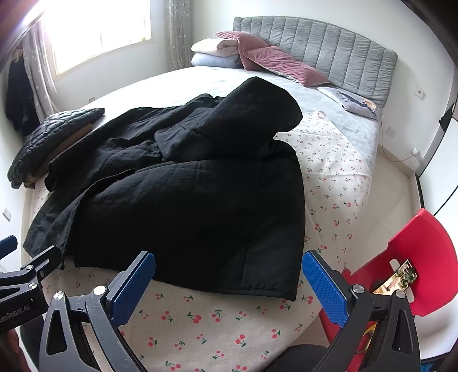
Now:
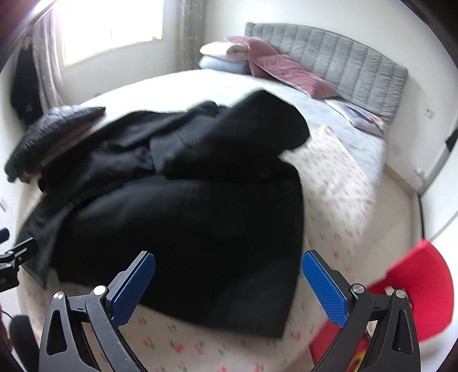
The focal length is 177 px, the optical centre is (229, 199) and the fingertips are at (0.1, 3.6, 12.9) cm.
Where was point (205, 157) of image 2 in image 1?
[209, 139]
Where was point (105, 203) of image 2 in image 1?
[115, 190]
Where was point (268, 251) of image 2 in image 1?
[273, 219]
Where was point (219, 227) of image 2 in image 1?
[226, 199]
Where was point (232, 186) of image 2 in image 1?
[235, 163]
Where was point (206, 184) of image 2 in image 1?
[210, 164]
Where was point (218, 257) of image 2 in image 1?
[227, 225]
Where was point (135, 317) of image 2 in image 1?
[151, 292]
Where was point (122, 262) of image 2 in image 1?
[135, 242]
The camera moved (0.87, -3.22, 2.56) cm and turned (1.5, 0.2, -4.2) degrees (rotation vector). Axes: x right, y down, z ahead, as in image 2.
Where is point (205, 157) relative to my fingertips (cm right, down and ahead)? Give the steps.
In image 1: (209, 139)
Lens distortion: too large to triangulate
Estimated depth ≈ 26.3 cm
Right of the camera ≈ -3.6 cm
Down from the camera ≈ -6.4 cm
Offset = (right, down, depth) - fingertips = (-3.6, -6.4, 26.3) - (0.1, 3.6, 12.9) = (-3.7, -10.0, 13.4) cm
Between the fingers? no
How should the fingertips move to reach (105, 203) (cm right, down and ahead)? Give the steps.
In image 1: (115, 190)
Lens distortion: too large to triangulate
Estimated depth ≈ 18.6 cm
Right of the camera ≈ -16.0 cm
Down from the camera ≈ 0.5 cm
Offset = (right, down, depth) - fingertips = (-16.0, 0.5, 18.6) - (0.1, 3.6, 12.9) = (-16.1, -3.1, 5.7) cm
Between the fingers? no
